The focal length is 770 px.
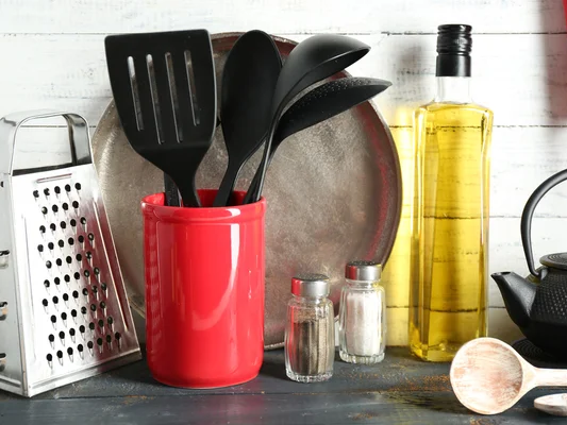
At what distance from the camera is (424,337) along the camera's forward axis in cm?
102

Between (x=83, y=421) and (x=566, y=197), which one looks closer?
(x=83, y=421)

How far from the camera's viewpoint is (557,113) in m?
1.05

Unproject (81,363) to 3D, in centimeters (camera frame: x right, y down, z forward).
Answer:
(-24, 18, 92)

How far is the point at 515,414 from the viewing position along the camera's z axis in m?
0.83

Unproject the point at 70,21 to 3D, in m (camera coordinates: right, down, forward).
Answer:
(-0.28, -0.25, 1.02)

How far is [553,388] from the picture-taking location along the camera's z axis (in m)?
0.91

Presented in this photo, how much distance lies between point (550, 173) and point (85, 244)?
0.63 meters

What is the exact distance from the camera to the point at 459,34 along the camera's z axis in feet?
3.10

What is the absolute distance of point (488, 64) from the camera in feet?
3.42

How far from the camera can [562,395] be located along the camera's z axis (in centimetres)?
84

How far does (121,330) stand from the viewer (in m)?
0.98

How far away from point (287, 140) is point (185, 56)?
22 centimetres

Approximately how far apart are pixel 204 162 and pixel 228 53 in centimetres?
15

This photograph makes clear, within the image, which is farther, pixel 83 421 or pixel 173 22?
pixel 173 22

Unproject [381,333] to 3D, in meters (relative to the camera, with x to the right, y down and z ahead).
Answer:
(0.13, 0.16, 1.00)

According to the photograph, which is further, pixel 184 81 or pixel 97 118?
pixel 97 118

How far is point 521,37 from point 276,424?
0.61 metres

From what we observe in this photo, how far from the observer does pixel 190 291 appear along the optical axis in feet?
2.87

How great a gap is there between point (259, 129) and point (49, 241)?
0.28 m

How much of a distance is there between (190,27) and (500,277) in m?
0.51
